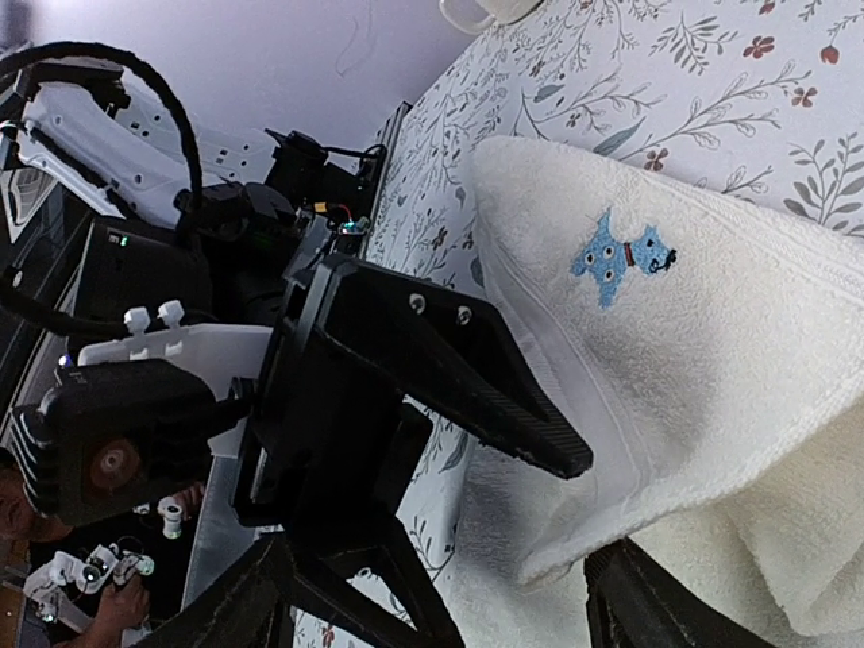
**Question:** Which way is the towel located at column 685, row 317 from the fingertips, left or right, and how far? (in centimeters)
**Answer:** Best guess: 7.5 centimetres right.

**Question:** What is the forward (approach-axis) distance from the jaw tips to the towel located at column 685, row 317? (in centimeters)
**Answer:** Around 5.1 centimetres to go.

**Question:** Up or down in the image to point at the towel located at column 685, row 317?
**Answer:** It's up.

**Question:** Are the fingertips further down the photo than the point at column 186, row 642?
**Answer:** No.

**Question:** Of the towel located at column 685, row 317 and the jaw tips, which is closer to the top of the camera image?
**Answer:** The towel located at column 685, row 317 is nearer the top of the camera image than the jaw tips.

